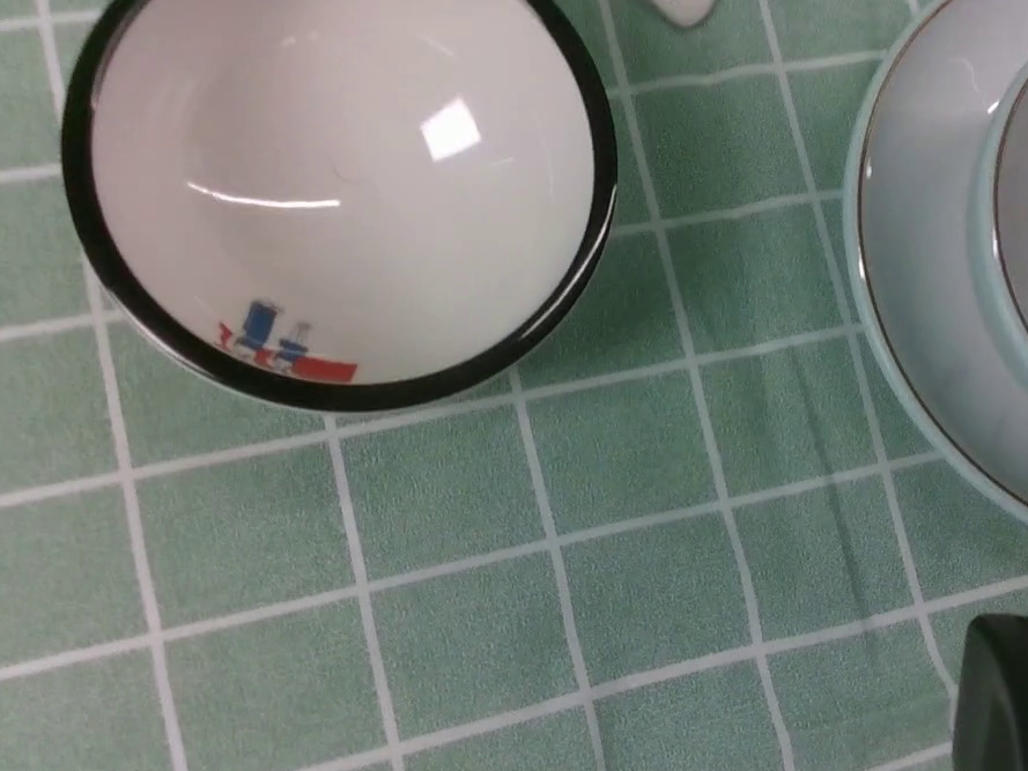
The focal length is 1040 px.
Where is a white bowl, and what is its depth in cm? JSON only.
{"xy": [338, 173], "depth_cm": 25.4}
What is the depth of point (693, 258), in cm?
29.2
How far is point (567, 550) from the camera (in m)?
0.27
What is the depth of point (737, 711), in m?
0.27
